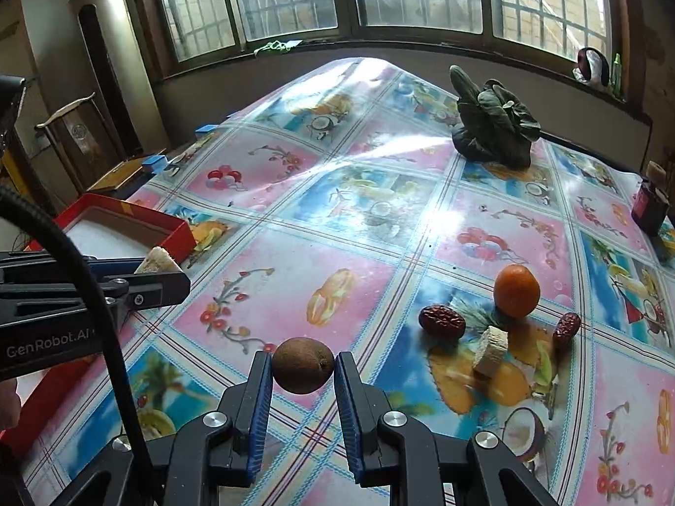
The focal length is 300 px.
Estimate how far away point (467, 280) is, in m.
0.201
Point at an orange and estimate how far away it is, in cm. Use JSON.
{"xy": [515, 292], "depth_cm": 15.9}
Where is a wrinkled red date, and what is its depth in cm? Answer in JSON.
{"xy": [441, 323], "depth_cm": 17.0}
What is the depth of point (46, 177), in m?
1.338
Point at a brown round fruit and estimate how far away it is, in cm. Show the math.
Location: (302, 365)
Opposite edges: (303, 337), (303, 394)
Apparent span = 394 − 337 = 57 px
True span ≈ 2.3 cm
Depth = focal length × true span / apparent span = 300 × 2.3 / 57 = 12.1 cm
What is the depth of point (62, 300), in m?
0.088
